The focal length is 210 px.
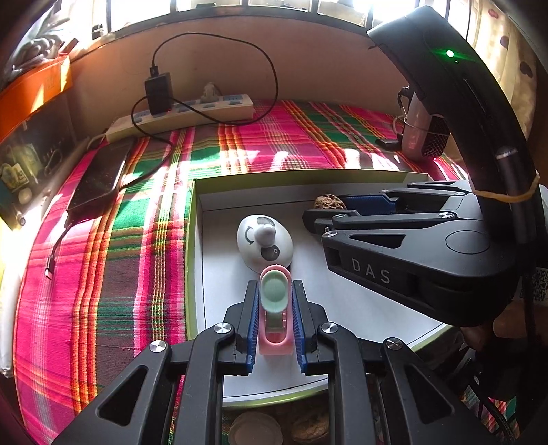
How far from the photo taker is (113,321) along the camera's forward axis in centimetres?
10.5

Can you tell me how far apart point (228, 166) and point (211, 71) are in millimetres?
274

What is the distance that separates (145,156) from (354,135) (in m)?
0.319

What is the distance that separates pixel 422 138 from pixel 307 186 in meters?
0.228

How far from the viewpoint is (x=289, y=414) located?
0.076m

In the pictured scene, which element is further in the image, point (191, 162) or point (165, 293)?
point (191, 162)

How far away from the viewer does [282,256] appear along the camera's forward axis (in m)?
0.136

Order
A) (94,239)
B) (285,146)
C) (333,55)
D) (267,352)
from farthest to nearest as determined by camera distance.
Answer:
(333,55) → (285,146) → (94,239) → (267,352)

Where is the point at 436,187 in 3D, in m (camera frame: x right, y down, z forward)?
(0.112, -0.026, 0.115)

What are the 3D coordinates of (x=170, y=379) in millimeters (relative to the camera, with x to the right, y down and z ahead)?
(-38, 57, 55)

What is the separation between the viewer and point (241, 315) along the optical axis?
3.39 inches

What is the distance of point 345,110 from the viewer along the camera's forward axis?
40.9 cm

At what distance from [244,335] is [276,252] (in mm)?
66

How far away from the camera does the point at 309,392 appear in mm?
70

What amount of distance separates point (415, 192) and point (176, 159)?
24.3cm

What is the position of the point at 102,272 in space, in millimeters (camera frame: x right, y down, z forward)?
(-140, 39, 128)

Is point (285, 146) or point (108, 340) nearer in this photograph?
point (108, 340)

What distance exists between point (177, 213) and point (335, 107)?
40.9 centimetres

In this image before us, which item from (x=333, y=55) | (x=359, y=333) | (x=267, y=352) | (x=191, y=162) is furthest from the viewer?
(x=333, y=55)

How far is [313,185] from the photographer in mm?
176

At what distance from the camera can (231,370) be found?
0.207 feet

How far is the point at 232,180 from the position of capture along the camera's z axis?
156 millimetres

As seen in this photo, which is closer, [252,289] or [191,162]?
[252,289]
